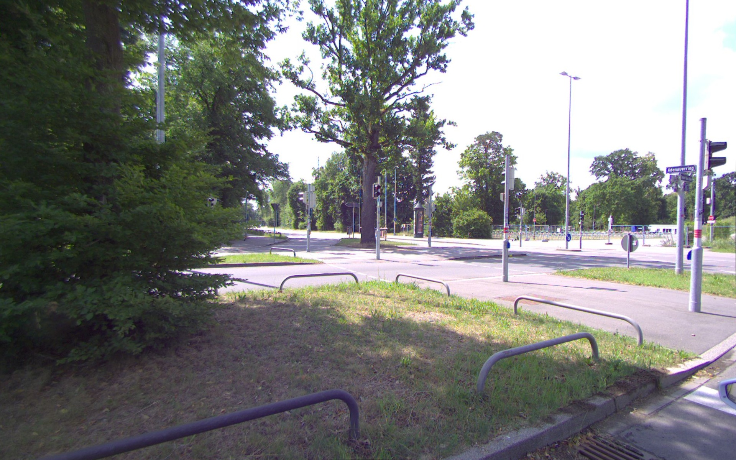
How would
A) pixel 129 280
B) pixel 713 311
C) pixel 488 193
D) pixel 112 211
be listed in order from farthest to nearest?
pixel 488 193 > pixel 713 311 > pixel 112 211 > pixel 129 280

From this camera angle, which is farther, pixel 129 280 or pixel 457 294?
pixel 457 294

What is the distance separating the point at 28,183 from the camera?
3786 mm

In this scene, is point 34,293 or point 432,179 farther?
point 432,179

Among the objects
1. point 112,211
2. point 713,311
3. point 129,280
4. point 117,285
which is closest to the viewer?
point 117,285

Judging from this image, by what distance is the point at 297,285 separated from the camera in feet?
26.1

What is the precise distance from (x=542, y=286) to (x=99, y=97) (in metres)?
9.14

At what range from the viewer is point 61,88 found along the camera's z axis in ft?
10.6

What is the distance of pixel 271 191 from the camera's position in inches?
1384

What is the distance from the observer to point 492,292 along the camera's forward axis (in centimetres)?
833

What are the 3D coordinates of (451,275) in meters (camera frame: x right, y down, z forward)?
(2.46, 1.26, 11.52)

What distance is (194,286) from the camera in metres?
4.07

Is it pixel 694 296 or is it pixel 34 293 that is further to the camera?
pixel 694 296

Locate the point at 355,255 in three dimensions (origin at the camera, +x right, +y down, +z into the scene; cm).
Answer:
(-69, 95, 1662)

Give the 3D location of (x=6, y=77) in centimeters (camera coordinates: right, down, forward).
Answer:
(-298, -122, 308)

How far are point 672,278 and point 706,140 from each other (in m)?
4.82

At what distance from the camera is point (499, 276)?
35.5 ft

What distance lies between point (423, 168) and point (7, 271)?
69.7m

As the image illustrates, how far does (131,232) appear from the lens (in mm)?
3552

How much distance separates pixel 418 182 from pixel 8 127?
67866 millimetres

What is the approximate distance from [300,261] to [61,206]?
398 inches

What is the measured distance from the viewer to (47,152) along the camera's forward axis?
351 centimetres

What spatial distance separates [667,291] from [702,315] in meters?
2.60
